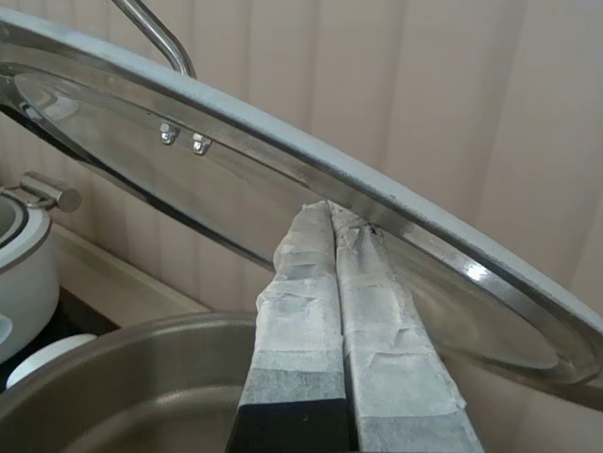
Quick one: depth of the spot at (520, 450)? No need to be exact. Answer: About 37 centimetres.
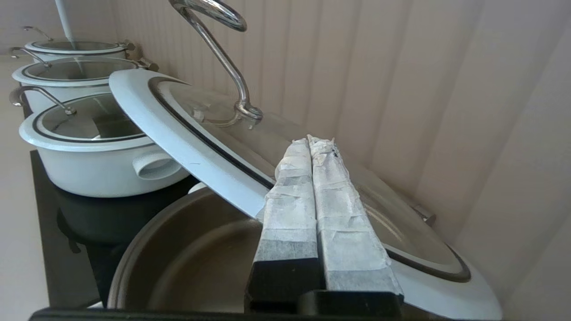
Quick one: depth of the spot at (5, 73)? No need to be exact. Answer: About 116 centimetres.
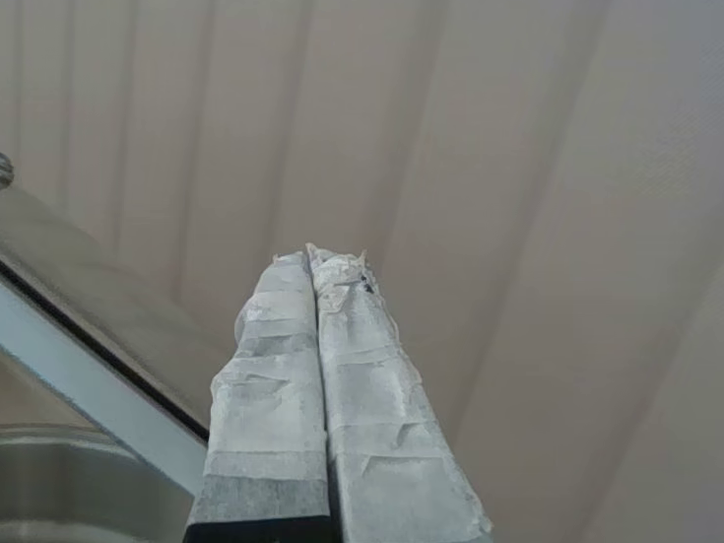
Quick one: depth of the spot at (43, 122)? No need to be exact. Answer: About 51 centimetres.
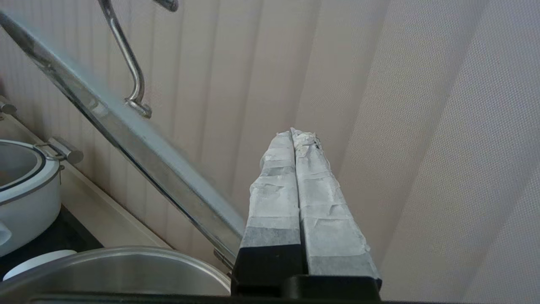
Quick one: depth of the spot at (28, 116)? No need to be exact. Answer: About 91 centimetres.
